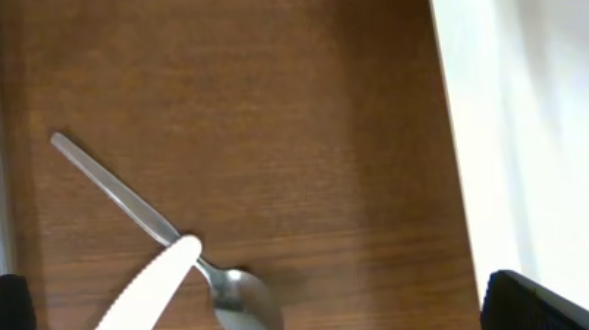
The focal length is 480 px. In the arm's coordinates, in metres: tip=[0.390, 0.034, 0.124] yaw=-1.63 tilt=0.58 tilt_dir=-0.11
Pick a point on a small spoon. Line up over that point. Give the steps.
Small spoon: pixel (163, 230)
Spot straight below the gripper: (248, 234)
Gap right in the image ≈ -0.040 m
Gap up in the image ≈ 0.002 m
Image right, in the arm's axes = (cos(yaw), sin(yaw)) = (cos(-1.63), sin(-1.63)) = (-0.059, -0.998)
Image up, in the arm's axes = (-sin(yaw), cos(yaw)) = (0.998, -0.059)
Move = gap right * image right + gap up * image up = -0.040 * (-0.059, -0.998) + 0.002 * (0.998, -0.059) = (0.004, 0.040) m
New position = tip + move = (0.390, 0.034) + (0.004, 0.040) = (0.394, 0.074) m
Length of the move = sqrt(0.004^2 + 0.040^2) = 0.040 m
Lined up before the move (within 0.02 m)? 0.040 >= 0.02, so no
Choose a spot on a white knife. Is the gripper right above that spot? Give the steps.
White knife: pixel (131, 320)
Spot straight below the gripper: (248, 234)
Gap right in the image ≈ -0.054 m
Gap up in the image ≈ -0.038 m
Image right, in the arm's axes = (cos(yaw), sin(yaw)) = (cos(-1.63), sin(-1.63)) = (-0.059, -0.998)
Image up, in the arm's axes = (-sin(yaw), cos(yaw)) = (0.998, -0.059)
Move = gap right * image right + gap up * image up = -0.054 * (-0.059, -0.998) + (-0.038) * (0.998, -0.059) = (-0.035, 0.056) m
New position = tip + move = (0.390, 0.034) + (-0.035, 0.056) = (0.355, 0.090) m
Length of the move = sqrt((-0.035)^2 + 0.056^2) = 0.066 m
Lined up (within 0.02 m)? 0.066 >= 0.02, so no
